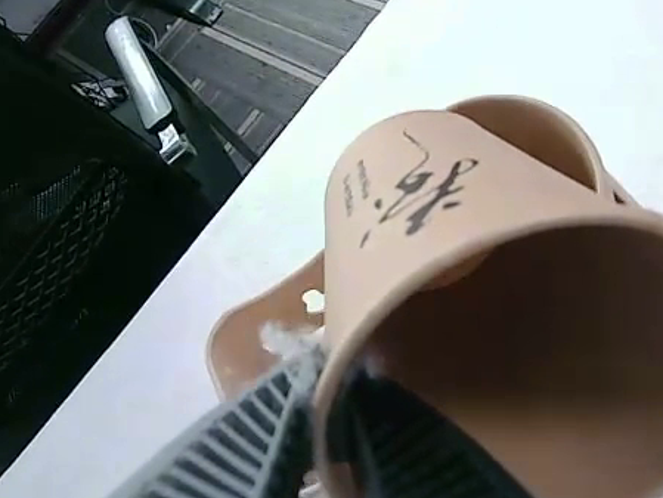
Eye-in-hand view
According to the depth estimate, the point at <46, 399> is 0.802 m from the camera.
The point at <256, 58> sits 1.530 m from the camera.
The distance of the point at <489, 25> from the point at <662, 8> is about 0.096 m.
